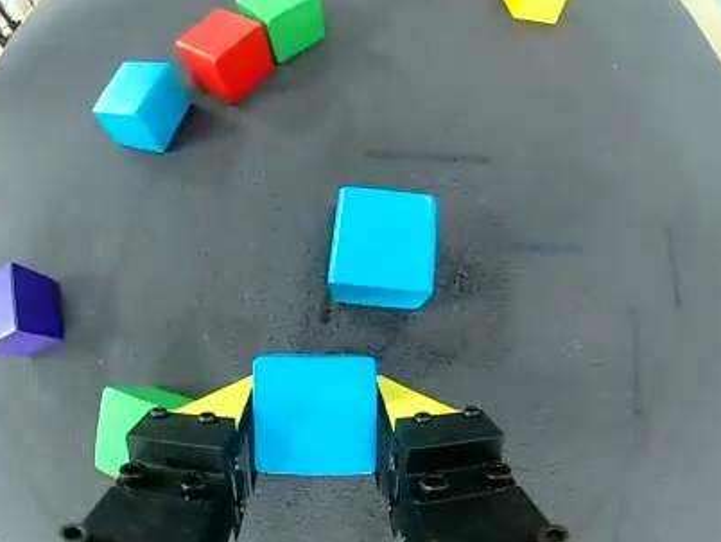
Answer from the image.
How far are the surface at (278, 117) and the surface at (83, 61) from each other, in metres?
0.160 metres
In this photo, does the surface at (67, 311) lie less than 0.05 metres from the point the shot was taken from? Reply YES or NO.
NO
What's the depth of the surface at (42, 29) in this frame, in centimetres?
18.8 centimetres
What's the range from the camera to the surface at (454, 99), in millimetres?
157 millimetres
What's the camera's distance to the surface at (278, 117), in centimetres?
15.4 centimetres
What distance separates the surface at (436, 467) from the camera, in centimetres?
6.7 centimetres
